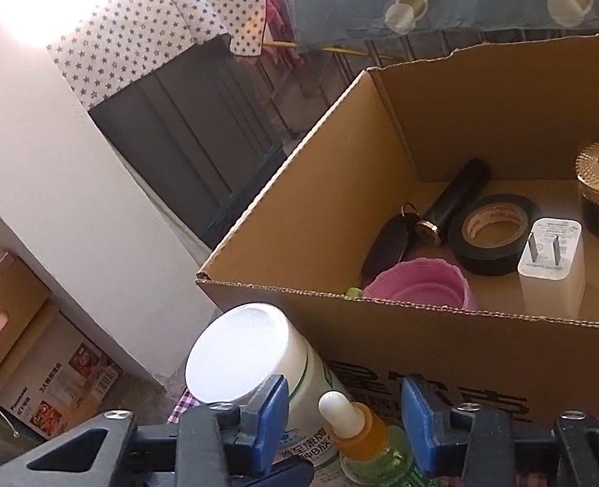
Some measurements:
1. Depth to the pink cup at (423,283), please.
28.5 cm.
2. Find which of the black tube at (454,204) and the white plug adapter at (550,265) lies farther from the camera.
The black tube.
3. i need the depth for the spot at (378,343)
18.4 cm.
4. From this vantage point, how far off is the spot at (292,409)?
17.8 cm.
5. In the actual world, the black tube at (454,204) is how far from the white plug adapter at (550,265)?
12.0 cm.
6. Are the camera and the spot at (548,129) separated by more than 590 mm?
No.
